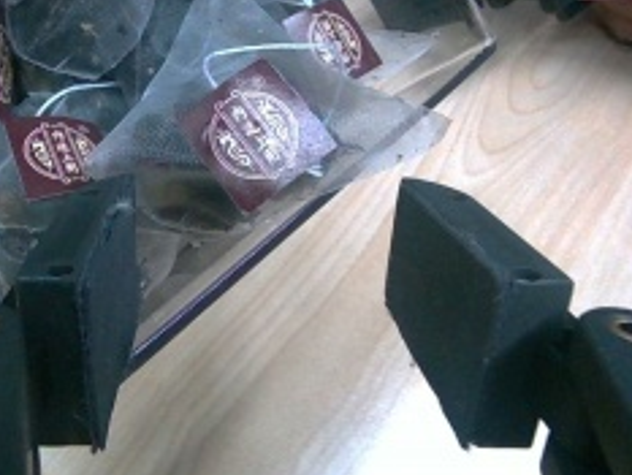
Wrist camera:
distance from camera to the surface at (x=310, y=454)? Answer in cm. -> 16cm
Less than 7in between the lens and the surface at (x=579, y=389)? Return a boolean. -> true
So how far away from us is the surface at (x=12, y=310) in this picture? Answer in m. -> 0.07m
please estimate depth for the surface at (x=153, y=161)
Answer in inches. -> 4in
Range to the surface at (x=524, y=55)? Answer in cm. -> 28cm
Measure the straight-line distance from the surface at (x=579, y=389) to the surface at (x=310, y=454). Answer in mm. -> 98mm
